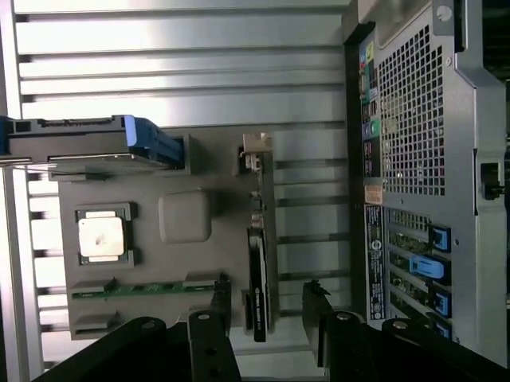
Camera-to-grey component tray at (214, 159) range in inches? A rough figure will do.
13 inches

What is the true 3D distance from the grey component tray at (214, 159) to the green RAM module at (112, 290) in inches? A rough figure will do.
6 inches

